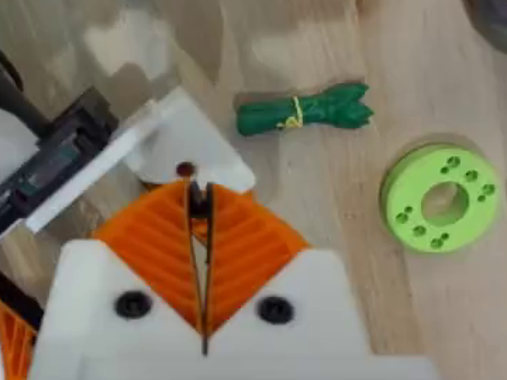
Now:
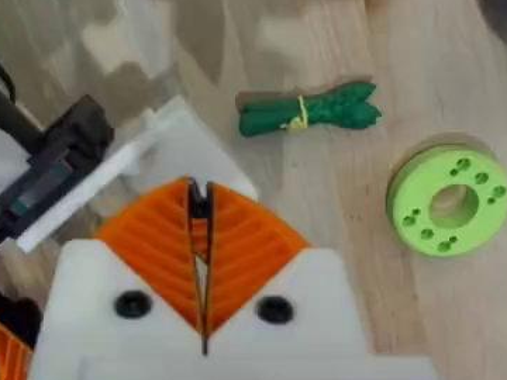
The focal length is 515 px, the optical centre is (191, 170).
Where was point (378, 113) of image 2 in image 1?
[370, 113]
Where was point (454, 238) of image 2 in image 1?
[445, 235]
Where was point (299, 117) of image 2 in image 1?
[294, 116]
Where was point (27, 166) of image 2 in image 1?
[36, 149]
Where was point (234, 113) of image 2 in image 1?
[232, 112]
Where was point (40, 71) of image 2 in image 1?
[44, 72]
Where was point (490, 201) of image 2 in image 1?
[480, 199]
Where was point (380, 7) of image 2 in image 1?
[372, 11]
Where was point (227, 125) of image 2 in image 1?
[225, 122]
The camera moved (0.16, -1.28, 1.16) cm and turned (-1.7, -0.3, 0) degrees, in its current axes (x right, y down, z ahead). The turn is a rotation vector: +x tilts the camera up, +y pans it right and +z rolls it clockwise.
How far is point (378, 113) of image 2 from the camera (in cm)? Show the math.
Match in image 1: (370, 113)
Lens distortion: small
With the camera's turn undone = (370, 113) rotated by (1.7, 0.3, 0) degrees = (374, 97)
Shift in y = 97 − 113 = -16 px
Pixels from centre = 97 − 170 = -73 px
Depth = (focal length × move down − pixels from centre × move ahead) ÷ shift = (515 × (-1.28) − (-73) × 1.16) ÷ (-16) = (-659.2 − (-84.68)) ÷ (-16) = -574.52 ÷ (-16) = 35.9 cm
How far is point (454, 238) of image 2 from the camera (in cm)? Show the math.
Match in image 1: (445, 235)
Lens distortion: small
With the camera's turn undone = (445, 235) rotated by (1.7, 0.3, 0) degrees = (448, 220)
Shift in y = 220 − 238 = -18 px
Pixels from centre = 220 − 170 = 50 px
Depth = (focal length × move down − pixels from centre × move ahead) ÷ shift = (515 × (-1.28) − 50 × 1.16) ÷ (-18) = (-659.2 − 58) ÷ (-18) = -717.2 ÷ (-18) = 39.8 cm
